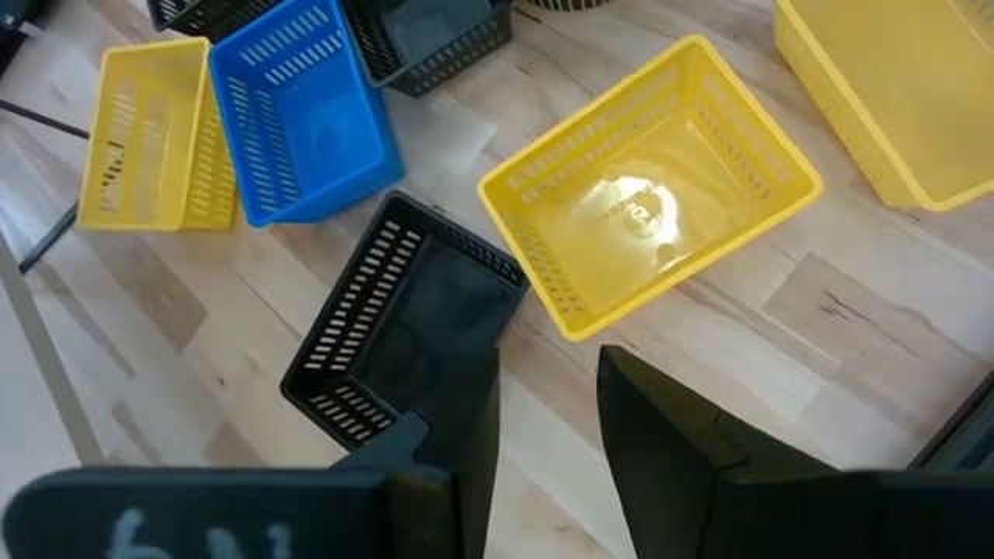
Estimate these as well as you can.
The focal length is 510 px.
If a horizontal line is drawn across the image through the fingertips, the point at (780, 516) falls below it.
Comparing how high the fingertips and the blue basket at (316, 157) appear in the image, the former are lower.
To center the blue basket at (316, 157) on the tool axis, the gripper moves 16.5 cm left and 0.8 cm up.
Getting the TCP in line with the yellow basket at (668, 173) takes 9.6 cm right and 0.8 cm up.
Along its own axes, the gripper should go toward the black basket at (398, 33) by 9.6 cm left and 10.2 cm up.
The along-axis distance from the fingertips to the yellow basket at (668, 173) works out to 23.7 cm.
